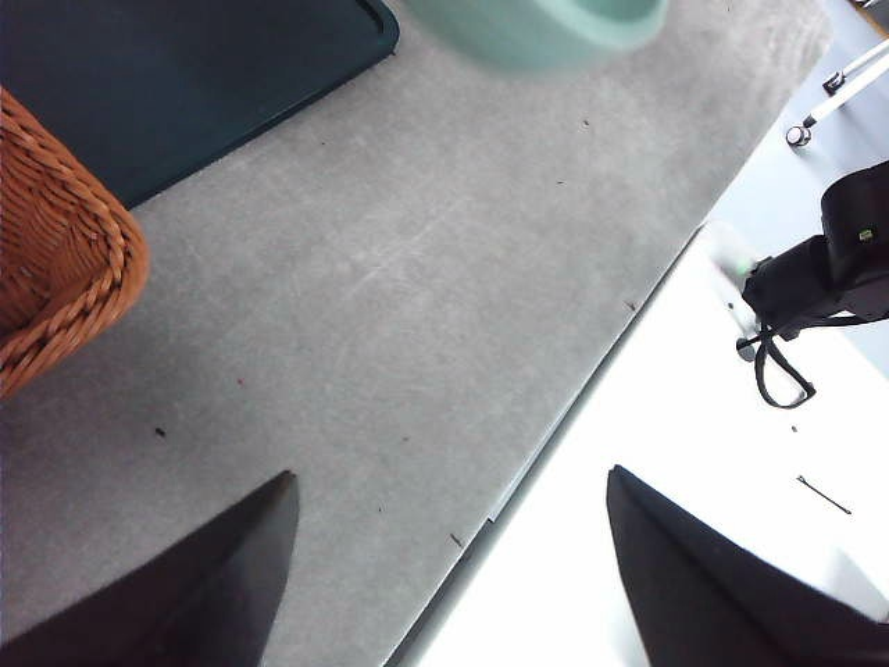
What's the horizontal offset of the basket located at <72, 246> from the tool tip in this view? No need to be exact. 6 in left.
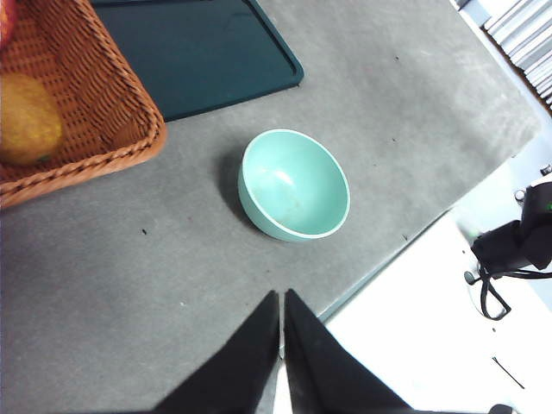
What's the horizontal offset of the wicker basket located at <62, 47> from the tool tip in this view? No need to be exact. 8 in left.
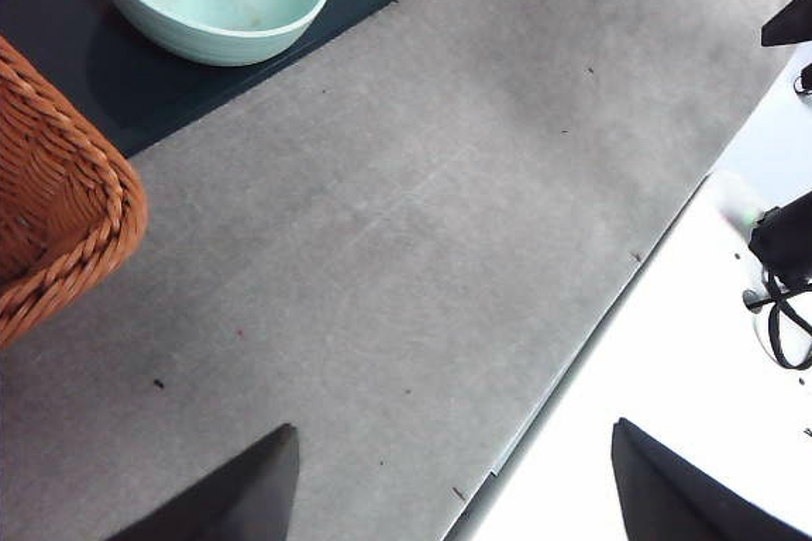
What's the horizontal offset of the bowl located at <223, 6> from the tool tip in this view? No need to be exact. 5 in left.
